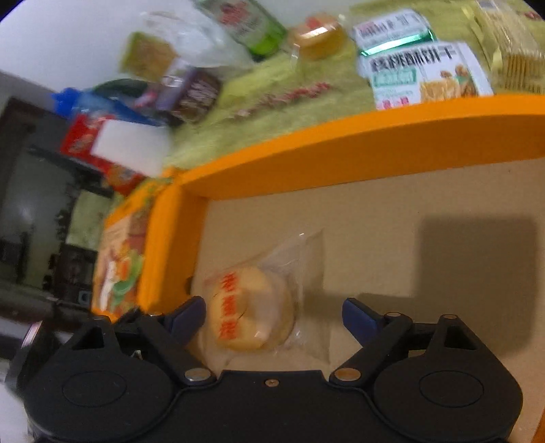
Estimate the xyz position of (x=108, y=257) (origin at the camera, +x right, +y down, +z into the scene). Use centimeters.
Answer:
(-37.0, 4.2, 48.5)

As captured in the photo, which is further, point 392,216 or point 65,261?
point 65,261

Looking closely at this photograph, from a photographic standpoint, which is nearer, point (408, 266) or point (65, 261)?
point (408, 266)

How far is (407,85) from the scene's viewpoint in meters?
0.144

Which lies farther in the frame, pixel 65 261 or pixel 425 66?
pixel 65 261

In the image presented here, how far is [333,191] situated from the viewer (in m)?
0.201

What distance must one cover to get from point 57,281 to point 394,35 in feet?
15.384

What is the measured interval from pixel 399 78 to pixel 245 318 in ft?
0.692

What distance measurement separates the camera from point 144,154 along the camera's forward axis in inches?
17.64

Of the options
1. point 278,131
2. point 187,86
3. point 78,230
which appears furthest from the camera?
point 78,230

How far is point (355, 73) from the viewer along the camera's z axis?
21.9cm

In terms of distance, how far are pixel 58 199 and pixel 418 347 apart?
15.965 feet

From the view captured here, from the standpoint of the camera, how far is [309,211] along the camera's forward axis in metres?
0.212

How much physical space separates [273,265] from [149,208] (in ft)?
0.836

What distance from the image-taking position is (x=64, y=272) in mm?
3254

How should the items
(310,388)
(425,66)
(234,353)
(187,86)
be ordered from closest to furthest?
(310,388) → (425,66) → (234,353) → (187,86)

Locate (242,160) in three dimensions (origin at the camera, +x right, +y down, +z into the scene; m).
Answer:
(-0.027, -0.067, 0.209)

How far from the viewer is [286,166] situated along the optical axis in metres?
0.193

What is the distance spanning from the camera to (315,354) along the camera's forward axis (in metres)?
0.176

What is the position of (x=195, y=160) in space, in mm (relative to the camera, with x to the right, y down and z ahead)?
(-127, -127, 386)

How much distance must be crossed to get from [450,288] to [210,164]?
0.763 feet

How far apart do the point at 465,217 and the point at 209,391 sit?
0.543 feet

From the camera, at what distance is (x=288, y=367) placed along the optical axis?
187mm
